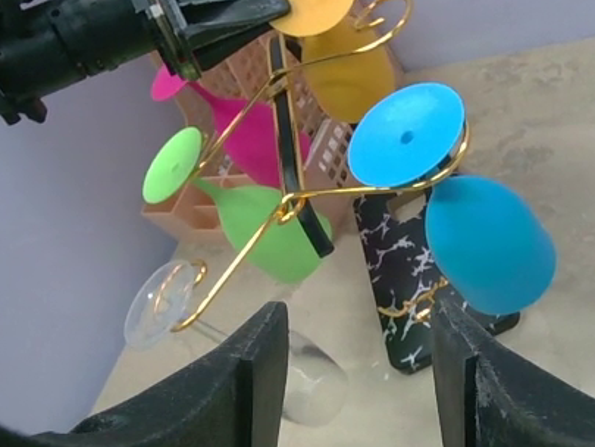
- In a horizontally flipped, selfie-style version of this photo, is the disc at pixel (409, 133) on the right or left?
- Left.
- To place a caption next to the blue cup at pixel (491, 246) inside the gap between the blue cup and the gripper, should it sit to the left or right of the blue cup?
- Left.
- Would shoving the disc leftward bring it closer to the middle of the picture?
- Yes.
